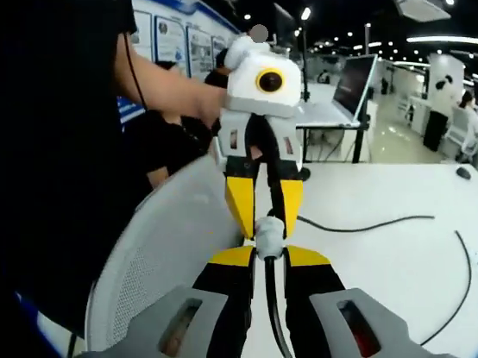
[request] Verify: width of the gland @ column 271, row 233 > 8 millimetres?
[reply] yes
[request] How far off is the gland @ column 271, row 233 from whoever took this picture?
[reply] approximately 11.5 centimetres
